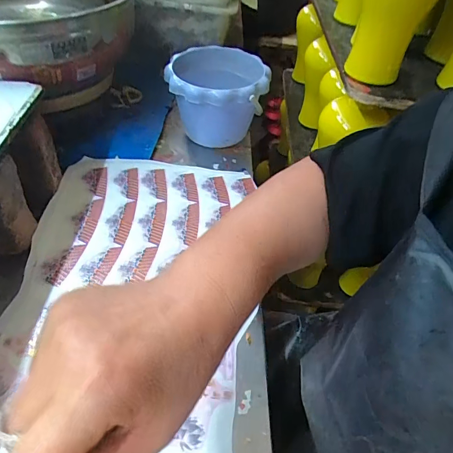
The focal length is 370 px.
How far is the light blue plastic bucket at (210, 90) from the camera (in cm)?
60.8
